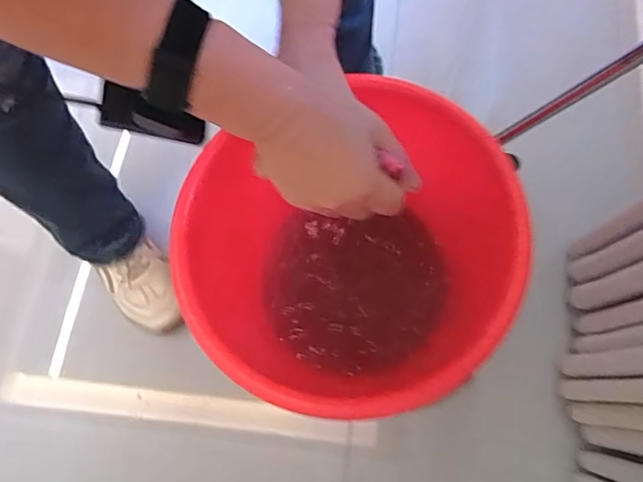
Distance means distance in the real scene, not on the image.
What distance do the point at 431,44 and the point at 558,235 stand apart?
0.667 metres

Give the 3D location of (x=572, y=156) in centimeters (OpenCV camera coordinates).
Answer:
(46.7, -15.6, 84.6)

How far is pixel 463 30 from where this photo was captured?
116.0 centimetres

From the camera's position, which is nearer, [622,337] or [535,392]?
[622,337]

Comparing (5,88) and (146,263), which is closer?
(5,88)

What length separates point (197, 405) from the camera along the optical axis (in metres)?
0.788

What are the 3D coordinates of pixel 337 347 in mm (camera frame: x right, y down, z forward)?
(24, 153, 679)

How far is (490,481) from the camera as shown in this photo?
0.793m

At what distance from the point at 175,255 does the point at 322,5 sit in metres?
0.267

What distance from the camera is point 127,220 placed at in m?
0.742

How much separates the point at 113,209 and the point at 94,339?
1376mm

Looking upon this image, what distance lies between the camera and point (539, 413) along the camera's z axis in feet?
2.416

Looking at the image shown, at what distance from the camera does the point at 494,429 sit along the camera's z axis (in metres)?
0.818

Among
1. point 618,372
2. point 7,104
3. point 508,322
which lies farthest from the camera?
point 618,372

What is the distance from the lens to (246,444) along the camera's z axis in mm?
967

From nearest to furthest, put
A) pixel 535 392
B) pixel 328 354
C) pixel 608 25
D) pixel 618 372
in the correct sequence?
pixel 618 372, pixel 328 354, pixel 535 392, pixel 608 25

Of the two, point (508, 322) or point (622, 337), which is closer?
point (508, 322)

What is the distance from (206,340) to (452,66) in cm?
99.2

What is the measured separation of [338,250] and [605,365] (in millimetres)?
393

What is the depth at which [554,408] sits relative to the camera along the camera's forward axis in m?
0.702

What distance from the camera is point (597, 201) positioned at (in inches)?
28.59

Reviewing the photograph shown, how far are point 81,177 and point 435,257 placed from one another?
0.492 metres

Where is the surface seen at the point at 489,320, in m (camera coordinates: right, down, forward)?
(0.162, 0.076, 0.444)
